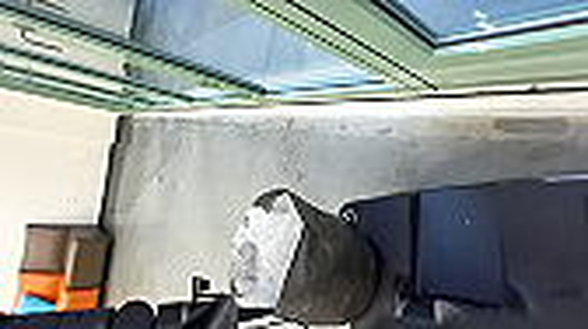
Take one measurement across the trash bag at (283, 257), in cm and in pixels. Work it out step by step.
Actual span ≈ 34.8 cm
Edge pixels: (236, 234), (368, 300)
Span in the image = sqrt((368 - 236)^2 + (300 - 234)^2) = 148 px
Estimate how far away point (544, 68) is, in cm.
71.8
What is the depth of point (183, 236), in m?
2.164
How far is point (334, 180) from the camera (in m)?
1.270
